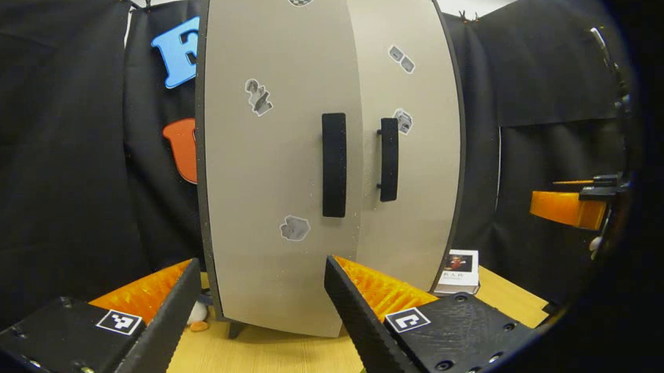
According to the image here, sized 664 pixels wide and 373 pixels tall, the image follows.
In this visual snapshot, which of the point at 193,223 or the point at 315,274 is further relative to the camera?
the point at 193,223

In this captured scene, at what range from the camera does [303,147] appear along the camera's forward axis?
1.217 ft

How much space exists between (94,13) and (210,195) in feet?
3.247

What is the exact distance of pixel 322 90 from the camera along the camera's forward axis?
1.121 feet

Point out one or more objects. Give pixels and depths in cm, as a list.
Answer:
- cabinet (326,139): 34.6 cm

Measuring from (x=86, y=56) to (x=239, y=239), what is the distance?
0.950 m

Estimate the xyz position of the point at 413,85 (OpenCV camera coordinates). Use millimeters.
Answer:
(158, -196, 413)

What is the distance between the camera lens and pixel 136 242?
0.962m

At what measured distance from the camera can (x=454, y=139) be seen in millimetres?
501

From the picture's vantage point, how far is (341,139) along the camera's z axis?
0.344 meters

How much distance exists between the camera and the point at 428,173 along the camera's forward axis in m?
0.481

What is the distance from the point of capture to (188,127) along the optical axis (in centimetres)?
97.7

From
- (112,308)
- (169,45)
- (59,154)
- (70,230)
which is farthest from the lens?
(169,45)

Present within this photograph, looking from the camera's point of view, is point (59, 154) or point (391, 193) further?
point (59, 154)

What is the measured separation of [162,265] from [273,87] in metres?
1.328

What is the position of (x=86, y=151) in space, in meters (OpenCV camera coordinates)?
(-0.885, -0.109, 0.602)

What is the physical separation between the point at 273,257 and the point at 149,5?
1.397 metres

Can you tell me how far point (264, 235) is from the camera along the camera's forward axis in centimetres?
42.6
